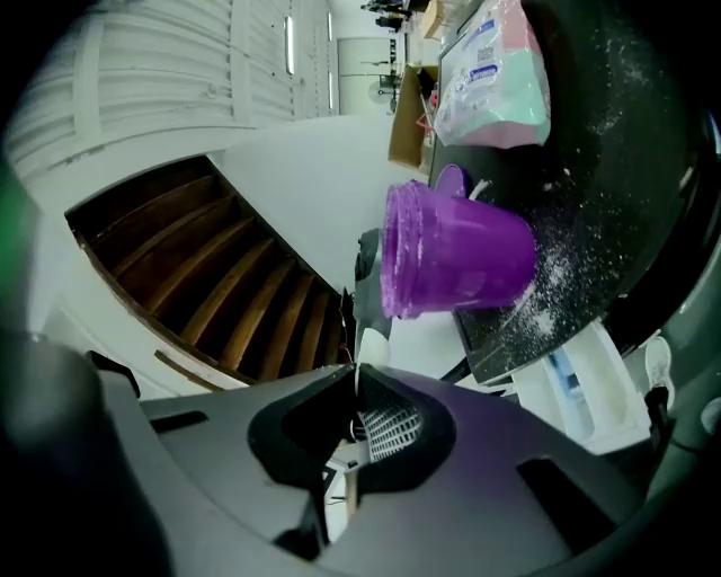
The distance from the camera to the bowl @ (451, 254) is 0.13 metres.
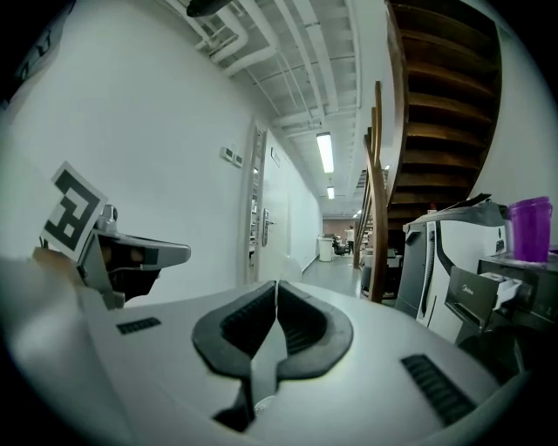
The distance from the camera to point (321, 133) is 1.58 metres.
